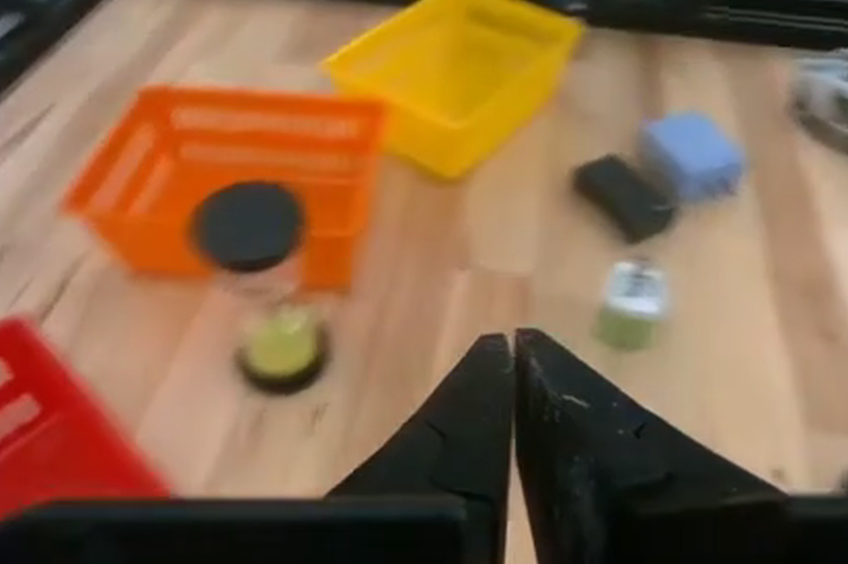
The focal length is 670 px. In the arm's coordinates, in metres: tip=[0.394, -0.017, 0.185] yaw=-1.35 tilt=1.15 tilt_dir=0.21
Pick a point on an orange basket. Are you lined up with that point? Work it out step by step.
Orange basket: pixel (200, 140)
Spot straight below the gripper: below the picture
Gap right in the picture ≈ -0.167 m
Gap up in the picture ≈ 0.280 m
Picture right, in the arm's axes = (cos(yaw), sin(yaw)) = (cos(-1.35), sin(-1.35)) = (0.219, -0.976)
Picture up, in the arm's axes = (-sin(yaw), cos(yaw)) = (0.976, 0.219)
Move = gap right · picture right + gap up · picture up = -0.167 · (0.219, -0.976) + 0.280 · (0.976, 0.219) = (0.237, 0.224) m
New position = tip + move = (0.394, -0.017) + (0.237, 0.224) = (0.631, 0.207) m
Distance to move = √(0.237² + 0.224²) = 0.326 m
Lined up (within 0.02 m)? 0.326 ≥ 0.02, so no
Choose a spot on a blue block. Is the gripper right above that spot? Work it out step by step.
Blue block: pixel (692, 160)
Spot straight below the gripper: below the picture
Gap right in the picture ≈ 0.142 m
Gap up in the picture ≈ 0.266 m
Picture right, in the arm's axes = (cos(yaw), sin(yaw)) = (cos(-1.35), sin(-1.35)) = (0.219, -0.976)
Picture up, in the arm's axes = (-sin(yaw), cos(yaw)) = (0.976, 0.219)
Move = gap right · picture right + gap up · picture up = 0.142 · (0.219, -0.976) + 0.266 · (0.976, 0.219) = (0.291, -0.080) m
New position = tip + move = (0.394, -0.017) + (0.291, -0.080) = (0.685, -0.097) m
Distance to move = √(0.291² + (-0.080)²) = 0.302 m
Lined up (within 0.02 m)? 0.302 ≥ 0.02, so no
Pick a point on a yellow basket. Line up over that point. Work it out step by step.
Yellow basket: pixel (460, 62)
Spot straight below the gripper: below the picture
Gap right in the picture ≈ -0.001 m
Gap up in the picture ≈ 0.408 m
Picture right, in the arm's axes = (cos(yaw), sin(yaw)) = (cos(-1.35), sin(-1.35)) = (0.219, -0.976)
Picture up, in the arm's axes = (-sin(yaw), cos(yaw)) = (0.976, 0.219)
Move = gap right · picture right + gap up · picture up = -0.001 · (0.219, -0.976) + 0.408 · (0.976, 0.219) = (0.398, 0.090) m
New position = tip + move = (0.394, -0.017) + (0.398, 0.090) = (0.792, 0.073) m
Distance to move = √(0.398² + 0.090²) = 0.408 m
Lined up already (within 0.02 m)? 0.408 ≥ 0.02, so no
